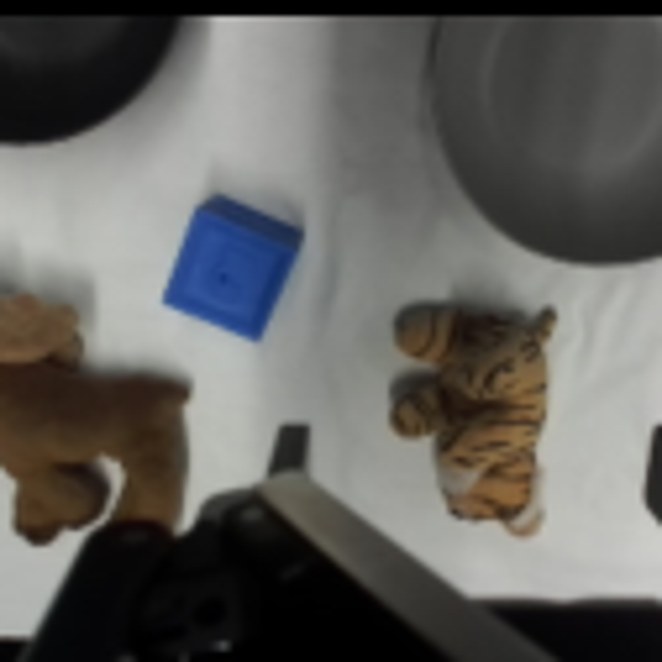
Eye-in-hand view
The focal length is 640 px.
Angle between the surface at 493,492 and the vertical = 86°
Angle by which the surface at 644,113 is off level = 4°
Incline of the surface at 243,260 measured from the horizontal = 1°
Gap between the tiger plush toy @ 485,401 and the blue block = 7 centimetres
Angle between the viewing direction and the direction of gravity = 18°
